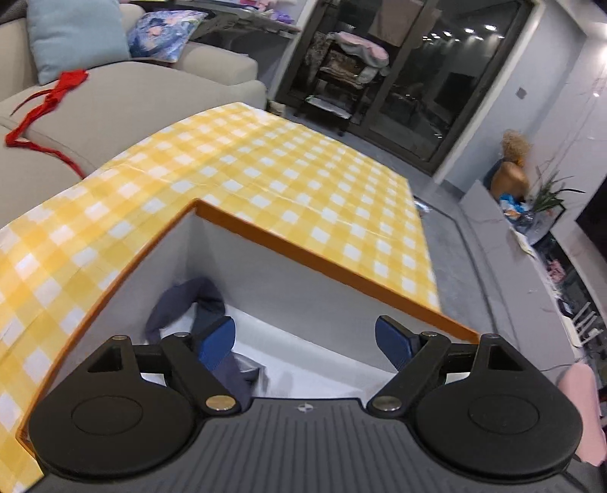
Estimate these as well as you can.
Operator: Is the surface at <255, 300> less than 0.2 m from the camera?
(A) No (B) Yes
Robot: (A) No
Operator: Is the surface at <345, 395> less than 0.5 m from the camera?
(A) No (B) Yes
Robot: (B) Yes
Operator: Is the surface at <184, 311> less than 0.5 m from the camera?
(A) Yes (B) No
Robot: (A) Yes
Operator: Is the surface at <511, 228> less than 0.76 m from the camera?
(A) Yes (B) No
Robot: (B) No
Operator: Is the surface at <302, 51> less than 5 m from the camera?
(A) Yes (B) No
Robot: (A) Yes
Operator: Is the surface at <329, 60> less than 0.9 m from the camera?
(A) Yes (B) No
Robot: (B) No
